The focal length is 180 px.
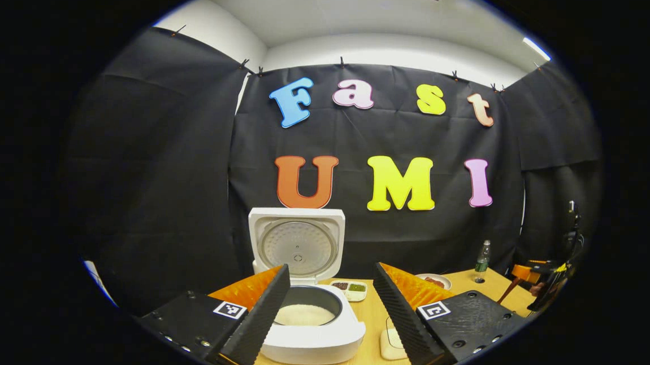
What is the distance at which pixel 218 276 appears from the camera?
66.5 cm

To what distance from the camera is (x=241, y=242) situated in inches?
32.50

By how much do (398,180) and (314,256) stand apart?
56.1cm

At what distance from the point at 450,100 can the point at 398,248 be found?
37.60 inches

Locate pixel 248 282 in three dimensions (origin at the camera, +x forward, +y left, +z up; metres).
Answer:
(0.099, 0.055, -0.078)

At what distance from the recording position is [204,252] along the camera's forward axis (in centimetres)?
64.1

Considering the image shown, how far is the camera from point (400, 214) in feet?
2.504

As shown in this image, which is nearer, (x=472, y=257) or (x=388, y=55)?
(x=472, y=257)

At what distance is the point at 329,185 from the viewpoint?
2.724ft

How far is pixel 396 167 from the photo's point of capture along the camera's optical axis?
791 mm

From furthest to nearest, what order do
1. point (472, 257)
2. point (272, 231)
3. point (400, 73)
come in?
point (400, 73)
point (472, 257)
point (272, 231)

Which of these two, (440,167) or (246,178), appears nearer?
(440,167)

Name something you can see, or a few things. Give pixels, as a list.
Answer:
- open rice cooker (311, 321)

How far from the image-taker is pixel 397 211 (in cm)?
76.7

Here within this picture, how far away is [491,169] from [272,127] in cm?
120.3

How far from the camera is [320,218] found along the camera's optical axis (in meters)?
0.403

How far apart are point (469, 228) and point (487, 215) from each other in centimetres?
14.5

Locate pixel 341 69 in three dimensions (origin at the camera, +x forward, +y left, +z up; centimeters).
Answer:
(89.1, -8.1, 78.8)
